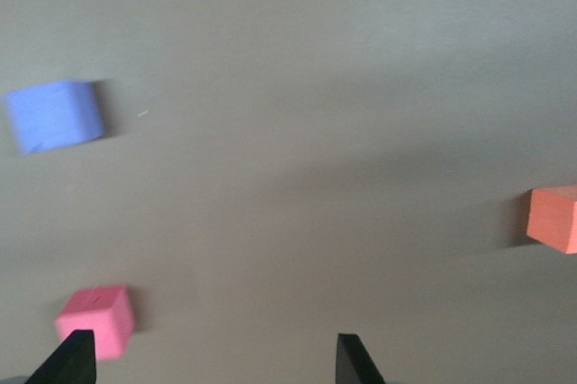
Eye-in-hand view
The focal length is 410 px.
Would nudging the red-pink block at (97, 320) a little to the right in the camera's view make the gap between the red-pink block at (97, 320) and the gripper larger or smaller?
smaller
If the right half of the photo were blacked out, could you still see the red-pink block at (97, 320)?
yes
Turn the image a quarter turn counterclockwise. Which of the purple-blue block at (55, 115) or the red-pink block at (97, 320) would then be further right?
the red-pink block
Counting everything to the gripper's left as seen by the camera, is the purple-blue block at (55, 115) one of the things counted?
yes
